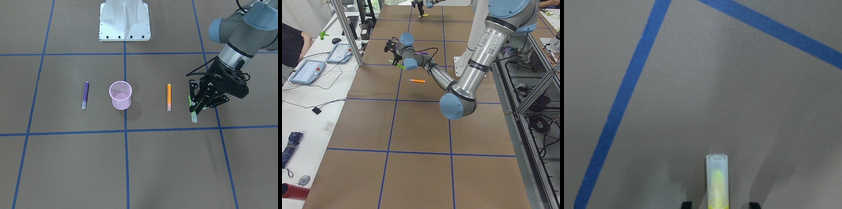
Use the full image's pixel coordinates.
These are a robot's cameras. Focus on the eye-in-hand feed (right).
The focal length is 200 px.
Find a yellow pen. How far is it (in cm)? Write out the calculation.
Position in the image: (718, 183)
Opposite edges: (706, 181), (728, 180)
Apparent span = sqrt((728 - 706)^2 + (181 - 180)^2) = 22 px
Actual span: about 1.6 cm
Depth = focal length * actual span / apparent span = 200 * 1.6 / 22 = 14.5 cm
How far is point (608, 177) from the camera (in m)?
0.16
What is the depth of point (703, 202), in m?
0.16
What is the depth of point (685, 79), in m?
0.15
